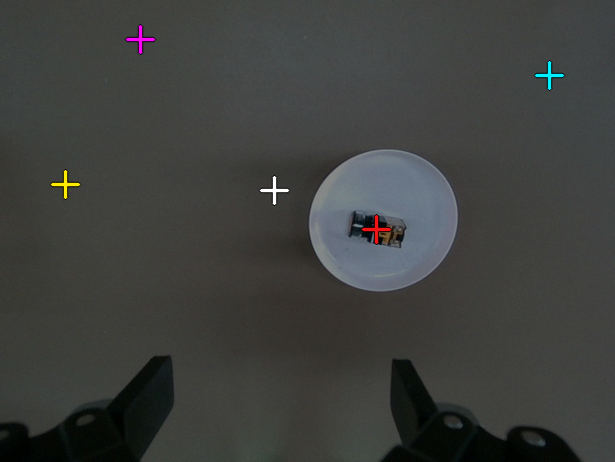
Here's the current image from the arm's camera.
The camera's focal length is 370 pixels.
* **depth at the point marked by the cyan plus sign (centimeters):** 42
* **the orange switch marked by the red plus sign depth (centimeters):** 45
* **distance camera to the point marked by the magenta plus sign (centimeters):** 42
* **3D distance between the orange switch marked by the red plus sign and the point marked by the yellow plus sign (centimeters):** 40
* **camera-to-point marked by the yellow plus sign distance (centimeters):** 48
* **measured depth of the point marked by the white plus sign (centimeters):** 48
